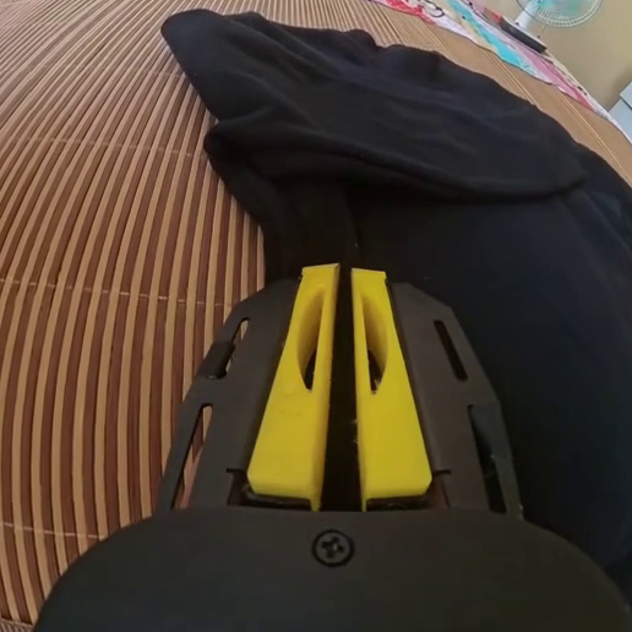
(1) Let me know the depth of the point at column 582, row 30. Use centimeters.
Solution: Maybe 102.6 centimeters.
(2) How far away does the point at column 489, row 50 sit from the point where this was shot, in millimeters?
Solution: 620 millimeters, roughly.
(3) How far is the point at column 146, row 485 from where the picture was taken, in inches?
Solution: The point at column 146, row 485 sits about 4.6 inches away.
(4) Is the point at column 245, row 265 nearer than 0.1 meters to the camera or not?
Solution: no
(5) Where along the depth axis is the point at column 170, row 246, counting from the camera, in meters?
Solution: I'd estimate 0.162 meters.
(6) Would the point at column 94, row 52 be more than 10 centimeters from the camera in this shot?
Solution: yes
